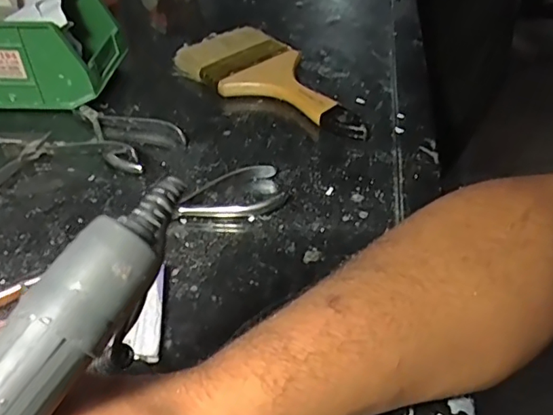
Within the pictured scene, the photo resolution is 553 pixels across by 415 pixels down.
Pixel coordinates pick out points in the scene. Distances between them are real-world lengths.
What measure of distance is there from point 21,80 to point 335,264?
347mm

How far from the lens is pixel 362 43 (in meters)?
0.592

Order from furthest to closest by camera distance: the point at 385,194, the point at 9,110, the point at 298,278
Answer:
the point at 9,110, the point at 385,194, the point at 298,278

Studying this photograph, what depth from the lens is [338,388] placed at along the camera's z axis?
21.6 cm

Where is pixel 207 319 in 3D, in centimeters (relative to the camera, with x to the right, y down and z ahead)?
(-4.1, 6.7, 31.9)

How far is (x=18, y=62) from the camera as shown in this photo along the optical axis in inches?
18.75

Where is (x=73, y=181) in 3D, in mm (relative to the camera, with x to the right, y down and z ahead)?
(-163, -21, 421)

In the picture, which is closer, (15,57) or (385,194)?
(385,194)

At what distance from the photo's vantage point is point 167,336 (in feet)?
1.028

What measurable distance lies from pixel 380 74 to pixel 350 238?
0.763 ft

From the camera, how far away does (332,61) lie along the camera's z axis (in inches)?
22.13

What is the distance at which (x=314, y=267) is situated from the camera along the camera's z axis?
0.349 m

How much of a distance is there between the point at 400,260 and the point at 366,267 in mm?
17

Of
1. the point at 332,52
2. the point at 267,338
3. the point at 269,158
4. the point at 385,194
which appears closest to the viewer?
the point at 267,338

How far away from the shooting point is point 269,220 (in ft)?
1.252

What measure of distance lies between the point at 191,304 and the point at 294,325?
12.4 cm

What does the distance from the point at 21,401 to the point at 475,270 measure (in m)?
0.198

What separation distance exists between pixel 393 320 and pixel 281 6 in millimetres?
554

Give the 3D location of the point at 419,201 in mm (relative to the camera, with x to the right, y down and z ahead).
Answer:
(107, -4, 396)

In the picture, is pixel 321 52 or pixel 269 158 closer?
pixel 269 158

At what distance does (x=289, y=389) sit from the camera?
205mm

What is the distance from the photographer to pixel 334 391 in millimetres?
216

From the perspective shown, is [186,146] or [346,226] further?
[186,146]
